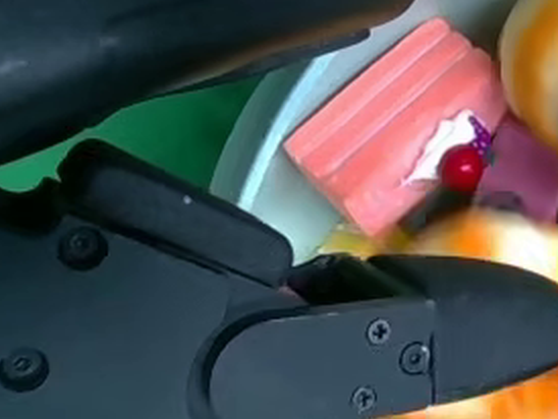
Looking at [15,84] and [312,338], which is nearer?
[15,84]

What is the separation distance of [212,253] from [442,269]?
1.37 inches

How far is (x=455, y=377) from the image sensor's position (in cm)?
11.3

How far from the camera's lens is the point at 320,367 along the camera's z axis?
103 millimetres

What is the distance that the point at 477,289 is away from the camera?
113mm

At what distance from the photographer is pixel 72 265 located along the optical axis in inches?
3.64

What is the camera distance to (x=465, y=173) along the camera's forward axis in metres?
0.21

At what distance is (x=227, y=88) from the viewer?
26.3 centimetres

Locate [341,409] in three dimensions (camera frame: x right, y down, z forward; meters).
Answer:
(0.008, 0.027, 0.106)

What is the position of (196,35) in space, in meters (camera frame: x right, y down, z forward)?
(-0.007, -0.016, 0.077)

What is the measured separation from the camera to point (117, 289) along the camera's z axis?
93 mm

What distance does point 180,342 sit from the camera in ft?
0.32

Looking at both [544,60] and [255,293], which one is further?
[544,60]

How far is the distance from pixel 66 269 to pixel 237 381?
0.94 inches

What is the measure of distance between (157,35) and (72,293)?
0.03m

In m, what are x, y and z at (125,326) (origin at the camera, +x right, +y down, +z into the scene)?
(-0.017, 0.013, 0.094)

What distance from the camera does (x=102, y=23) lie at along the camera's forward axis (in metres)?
0.07

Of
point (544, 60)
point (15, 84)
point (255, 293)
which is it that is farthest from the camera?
point (544, 60)

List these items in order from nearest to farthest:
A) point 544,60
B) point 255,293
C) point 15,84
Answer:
point 15,84, point 255,293, point 544,60
